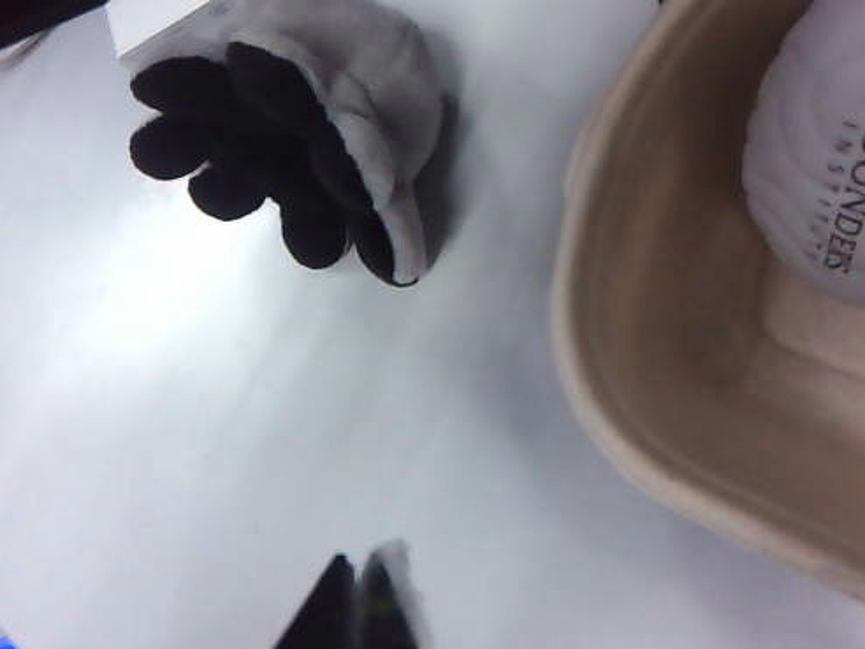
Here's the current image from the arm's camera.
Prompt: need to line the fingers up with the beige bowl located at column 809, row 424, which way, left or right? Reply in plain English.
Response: Relative to my fingers, the beige bowl is on my right.

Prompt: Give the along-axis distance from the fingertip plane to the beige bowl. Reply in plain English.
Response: In the pointing direction, the distance still to close between the jaws and the beige bowl is 69 mm.

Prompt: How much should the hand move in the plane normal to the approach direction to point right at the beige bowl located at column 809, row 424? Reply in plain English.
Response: In the tool frame, pointing the fingers straight at the beige bowl located at column 809, row 424 calls for a shift of 90 mm right and 42 mm down.

